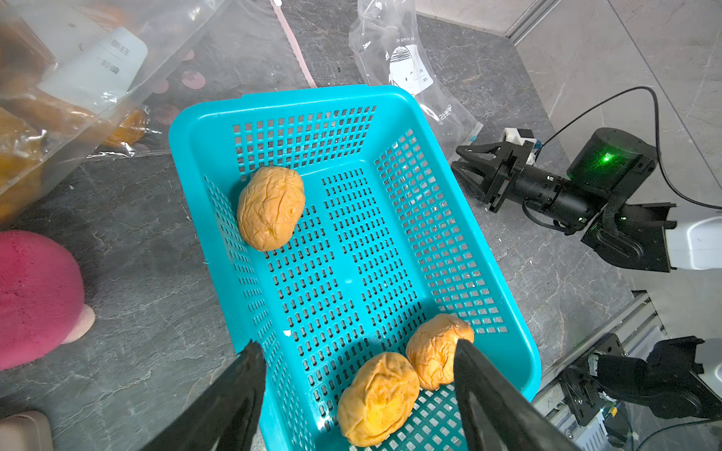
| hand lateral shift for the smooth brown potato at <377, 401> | 0.016 meters right |
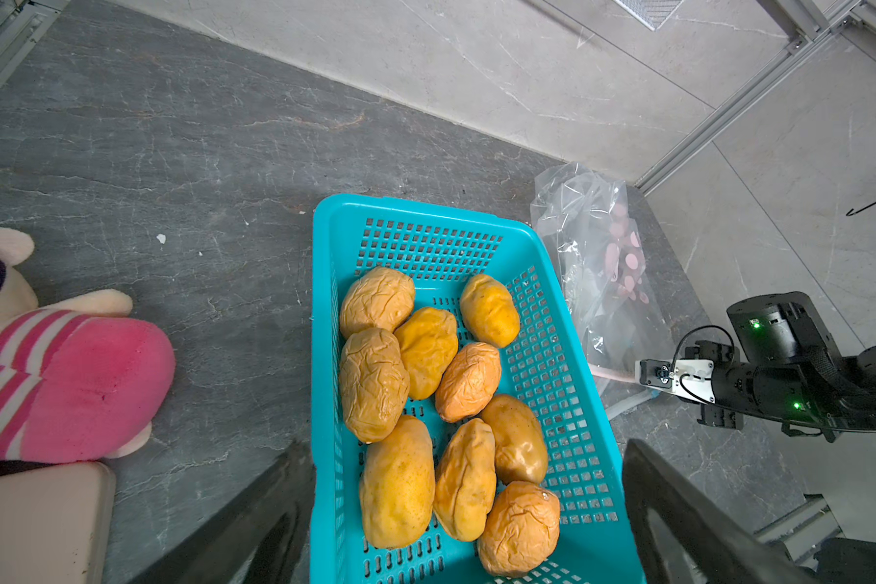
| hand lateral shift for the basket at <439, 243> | 0.035 meters left |
